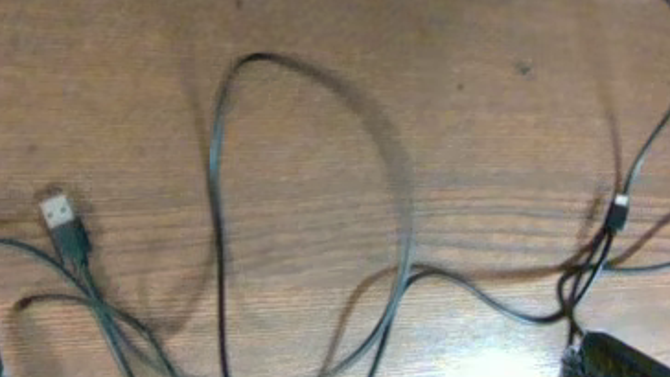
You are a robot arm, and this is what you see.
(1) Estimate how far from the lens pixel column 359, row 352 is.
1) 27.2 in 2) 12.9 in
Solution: 2
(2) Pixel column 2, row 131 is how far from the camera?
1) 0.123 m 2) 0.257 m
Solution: 2
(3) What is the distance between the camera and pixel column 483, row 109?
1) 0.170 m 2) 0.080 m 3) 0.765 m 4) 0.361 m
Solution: 4
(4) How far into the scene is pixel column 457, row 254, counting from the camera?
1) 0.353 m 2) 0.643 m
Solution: 1
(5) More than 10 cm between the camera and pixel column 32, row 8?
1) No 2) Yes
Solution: 2
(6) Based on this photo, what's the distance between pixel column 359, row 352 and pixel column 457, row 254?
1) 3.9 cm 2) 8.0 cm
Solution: 2
